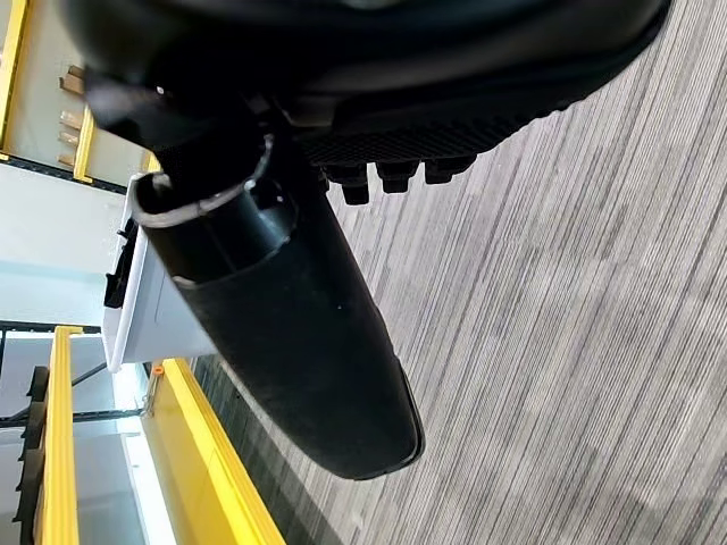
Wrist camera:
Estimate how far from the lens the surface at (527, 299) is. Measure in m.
approximately 0.623 metres
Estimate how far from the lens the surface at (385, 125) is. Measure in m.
approximately 0.063 metres
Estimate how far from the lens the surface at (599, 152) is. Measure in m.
approximately 0.568 metres
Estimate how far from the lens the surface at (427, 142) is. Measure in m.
approximately 0.070 metres
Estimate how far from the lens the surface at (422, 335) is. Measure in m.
approximately 0.791 metres
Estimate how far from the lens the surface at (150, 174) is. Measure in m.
approximately 0.062 metres
